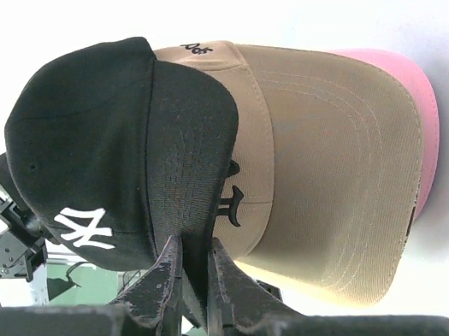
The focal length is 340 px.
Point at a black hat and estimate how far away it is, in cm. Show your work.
Pixel: (121, 135)
Edge pixels: (85, 257), (189, 67)
Size in pixels = √((189 - 85)² + (257 - 67)²) = 217 px
Actual size ≈ 11.6 cm
Distance = focal length × actual size / size in pixels = 340 × 11.6 / 217 = 18.2 cm
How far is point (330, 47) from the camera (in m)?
0.364
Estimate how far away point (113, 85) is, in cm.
18.1
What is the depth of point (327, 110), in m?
0.175
